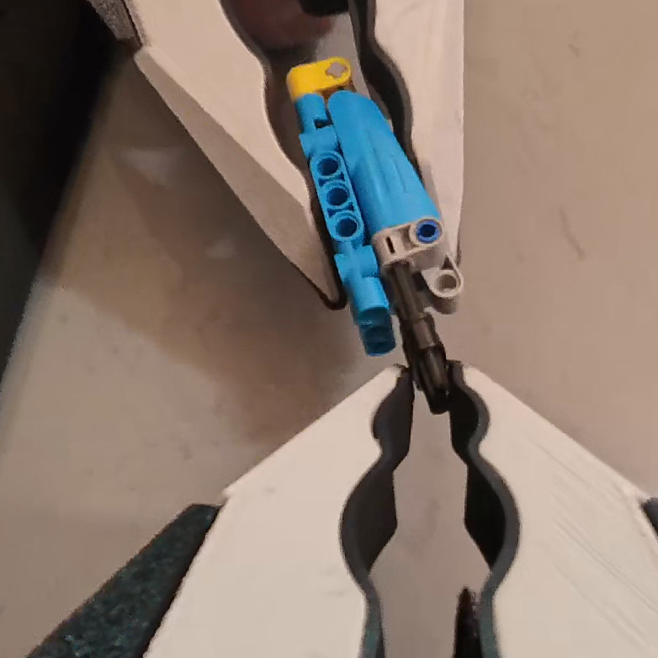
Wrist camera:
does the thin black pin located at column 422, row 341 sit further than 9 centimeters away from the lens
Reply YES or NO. YES
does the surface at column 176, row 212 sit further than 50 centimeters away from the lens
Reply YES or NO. NO
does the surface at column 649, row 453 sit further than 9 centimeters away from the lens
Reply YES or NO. YES
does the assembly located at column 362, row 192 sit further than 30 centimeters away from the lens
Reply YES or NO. NO
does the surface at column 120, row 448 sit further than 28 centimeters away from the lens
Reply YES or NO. NO
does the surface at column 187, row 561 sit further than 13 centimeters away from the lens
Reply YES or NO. NO
